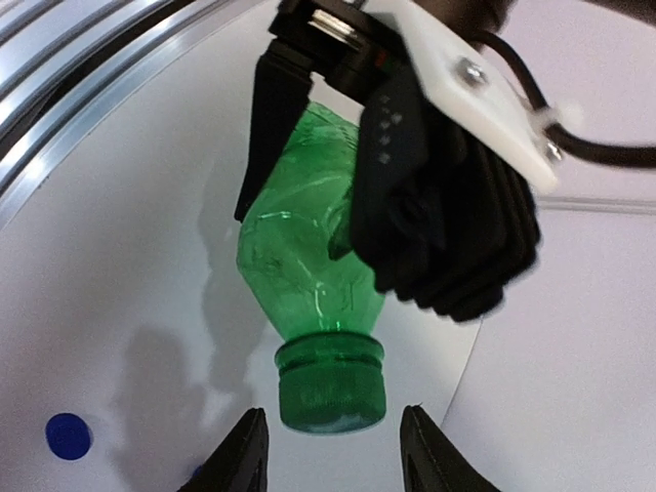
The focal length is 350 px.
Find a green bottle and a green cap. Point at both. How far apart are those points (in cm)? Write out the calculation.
Green bottle: pixel (311, 284), depth ≈ 10.3 cm
Green cap: pixel (331, 374), depth ≈ 8.8 cm
Difference across the image ≈ 2.3 cm
Depth difference = 10.3 − 8.8 = 1.5 cm
Straight-line distance = √(difference across the image² + depth difference²) = √(2.3² + 1.5²) = 2.7 cm
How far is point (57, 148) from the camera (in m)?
0.156
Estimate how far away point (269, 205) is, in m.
0.117
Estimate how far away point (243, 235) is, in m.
0.121
